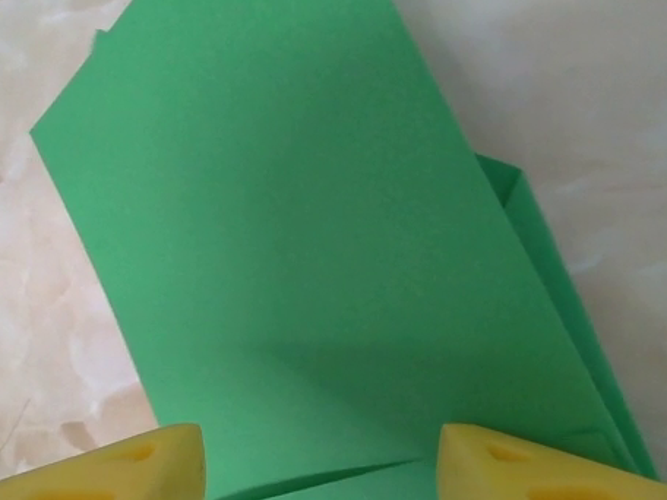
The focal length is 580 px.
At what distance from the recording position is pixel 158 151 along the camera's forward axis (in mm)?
113

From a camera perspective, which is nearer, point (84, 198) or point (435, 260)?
point (435, 260)

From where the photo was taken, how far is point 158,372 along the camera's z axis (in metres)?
0.123

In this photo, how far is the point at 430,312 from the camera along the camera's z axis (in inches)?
3.64

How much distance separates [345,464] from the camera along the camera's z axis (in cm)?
10.5

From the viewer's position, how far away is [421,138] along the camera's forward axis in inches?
3.48

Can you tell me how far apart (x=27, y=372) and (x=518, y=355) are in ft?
0.405

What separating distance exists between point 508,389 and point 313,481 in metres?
0.043

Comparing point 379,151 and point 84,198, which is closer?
point 379,151

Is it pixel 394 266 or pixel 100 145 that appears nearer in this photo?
pixel 394 266

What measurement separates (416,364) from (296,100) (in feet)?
0.159

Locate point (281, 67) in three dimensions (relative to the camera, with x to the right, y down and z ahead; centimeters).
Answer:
(-0.9, -3.1, 9.7)

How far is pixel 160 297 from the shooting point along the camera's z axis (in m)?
0.120

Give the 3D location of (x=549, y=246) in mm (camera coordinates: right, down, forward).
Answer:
(34, -1, 91)

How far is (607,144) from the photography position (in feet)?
0.293

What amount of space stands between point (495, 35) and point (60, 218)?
0.344 ft

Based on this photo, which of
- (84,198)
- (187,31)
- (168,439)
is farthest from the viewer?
(84,198)

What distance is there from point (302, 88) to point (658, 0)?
0.056 metres

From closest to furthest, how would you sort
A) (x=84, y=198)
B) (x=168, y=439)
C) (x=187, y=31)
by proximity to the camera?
(x=168, y=439)
(x=187, y=31)
(x=84, y=198)

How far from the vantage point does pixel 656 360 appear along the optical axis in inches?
3.55

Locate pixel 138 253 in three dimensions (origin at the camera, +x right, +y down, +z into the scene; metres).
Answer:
(-0.041, 0.001, 0.120)

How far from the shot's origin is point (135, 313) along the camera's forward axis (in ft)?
0.407
